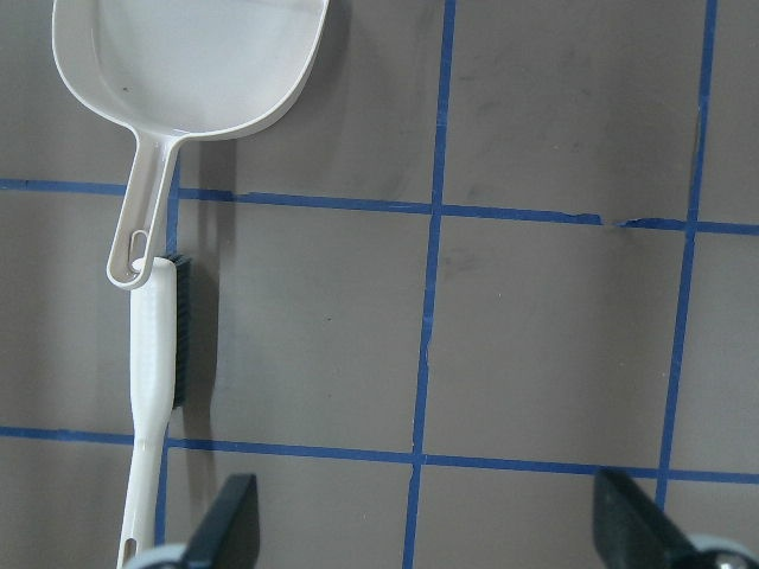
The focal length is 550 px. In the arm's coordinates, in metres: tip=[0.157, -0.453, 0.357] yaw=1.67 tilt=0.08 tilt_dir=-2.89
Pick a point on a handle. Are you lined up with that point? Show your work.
Handle: pixel (144, 208)
Spot straight below the gripper: (401, 339)
Gap right in the picture ≈ -0.203 m
Gap up in the picture ≈ 0.118 m
Picture right, in the arm's axes = (cos(yaw), sin(yaw)) = (cos(1.67), sin(1.67)) = (-0.099, 0.995)
Picture up, in the arm's axes = (-sin(yaw), cos(yaw)) = (-0.995, -0.099)
Move = gap right × picture right + gap up × picture up = -0.203 × (-0.099, 0.995) + 0.118 × (-0.995, -0.099) = (-0.097, -0.214) m
New position = tip + move = (0.157, -0.453) + (-0.097, -0.214) = (0.060, -0.667) m
Distance to move = √((-0.097)² + (-0.214)²) = 0.235 m
Lined up (within 0.02 m)? 0.235 ≥ 0.02, so no
